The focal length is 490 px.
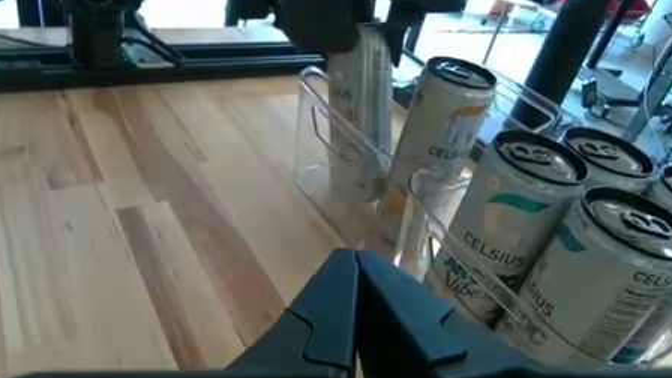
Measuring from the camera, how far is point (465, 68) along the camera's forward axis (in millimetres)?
359

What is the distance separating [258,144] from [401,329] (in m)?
0.47

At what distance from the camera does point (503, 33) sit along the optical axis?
3.83 m

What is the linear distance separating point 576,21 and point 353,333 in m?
1.68

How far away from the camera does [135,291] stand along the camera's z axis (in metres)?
0.34

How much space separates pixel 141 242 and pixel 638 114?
336.3cm

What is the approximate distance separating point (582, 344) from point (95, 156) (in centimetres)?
41.7

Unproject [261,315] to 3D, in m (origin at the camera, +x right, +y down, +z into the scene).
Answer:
(-0.053, 0.090, 0.345)

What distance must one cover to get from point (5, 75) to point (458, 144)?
1.531ft

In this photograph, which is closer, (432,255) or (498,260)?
(498,260)

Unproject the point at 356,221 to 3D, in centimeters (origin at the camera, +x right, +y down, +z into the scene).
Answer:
(1.8, 2.9, 44.4)

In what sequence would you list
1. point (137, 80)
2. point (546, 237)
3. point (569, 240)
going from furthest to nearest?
point (137, 80) > point (546, 237) > point (569, 240)

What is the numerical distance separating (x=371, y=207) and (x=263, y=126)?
7.95 inches

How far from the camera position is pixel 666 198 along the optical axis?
0.901 feet

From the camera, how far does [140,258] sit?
0.36m

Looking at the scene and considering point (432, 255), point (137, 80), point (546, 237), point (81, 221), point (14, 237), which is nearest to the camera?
point (546, 237)

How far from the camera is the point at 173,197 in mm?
426

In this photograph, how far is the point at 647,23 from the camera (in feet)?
12.14

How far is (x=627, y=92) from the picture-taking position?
344.5 cm

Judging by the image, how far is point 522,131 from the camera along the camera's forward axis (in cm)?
29.8

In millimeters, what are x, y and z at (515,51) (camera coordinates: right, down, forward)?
(1326, -1019, 3664)

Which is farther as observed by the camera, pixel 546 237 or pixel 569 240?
pixel 546 237

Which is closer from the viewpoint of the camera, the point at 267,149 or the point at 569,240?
the point at 569,240
